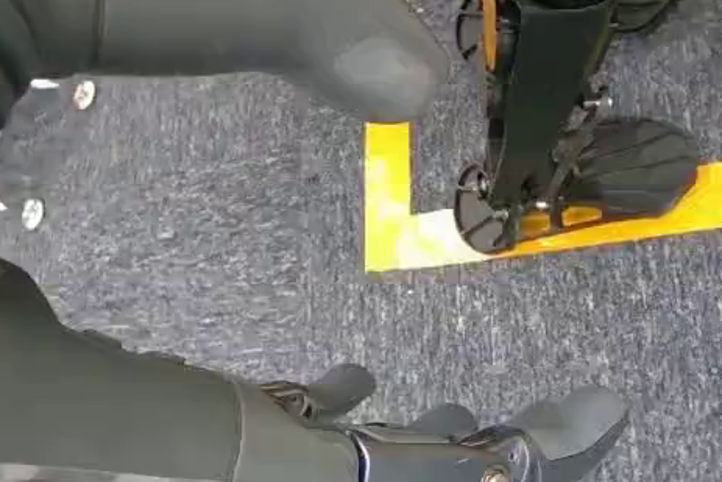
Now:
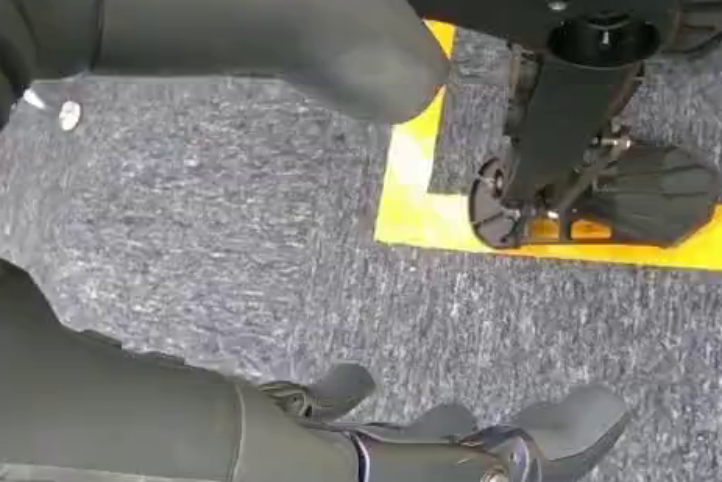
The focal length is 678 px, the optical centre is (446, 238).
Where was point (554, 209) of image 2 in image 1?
[542, 199]
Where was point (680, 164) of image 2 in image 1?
[654, 134]
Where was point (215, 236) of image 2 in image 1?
[203, 302]
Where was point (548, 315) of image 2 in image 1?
[555, 308]
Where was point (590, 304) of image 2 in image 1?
[594, 289]
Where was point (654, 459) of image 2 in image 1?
[691, 428]
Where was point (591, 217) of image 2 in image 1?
[578, 202]
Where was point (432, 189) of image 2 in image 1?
[415, 210]
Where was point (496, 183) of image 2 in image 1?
[480, 185]
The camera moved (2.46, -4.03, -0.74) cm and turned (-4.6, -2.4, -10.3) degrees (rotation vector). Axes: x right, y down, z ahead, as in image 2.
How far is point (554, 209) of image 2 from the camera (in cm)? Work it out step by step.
Same point in image 1: (542, 199)
Lens distortion: small
Corrected for the turn = (542, 199) rotated by (4.6, 2.4, 10.3) degrees = (582, 165)
Disparity in y = 165 - 209 = -44 px
Pixels from centre = 165 - 238 = -73 px
Depth = (focal length * move down - pixels from centre * move ahead) / disparity = (678 * (-4.03) - (-73) * (-0.74)) / (-44) = (-2732.34 - 54.02) / (-44) = -2786.36 / (-44) = 63.3 cm
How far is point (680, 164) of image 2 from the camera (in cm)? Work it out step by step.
Same point in image 1: (654, 134)
Lens distortion: small
Corrected for the turn = (654, 134) rotated by (4.6, 2.4, 10.3) degrees = (709, 119)
Disparity in y = 119 - 164 = -45 px
Pixels from centre = 119 - 238 = -119 px
Depth = (focal length * move down - pixels from centre * move ahead) / disparity = (678 * (-4.03) - (-119) * (-0.74)) / (-45) = (-2732.34 - 88.06) / (-45) = -2820.4 / (-45) = 62.7 cm
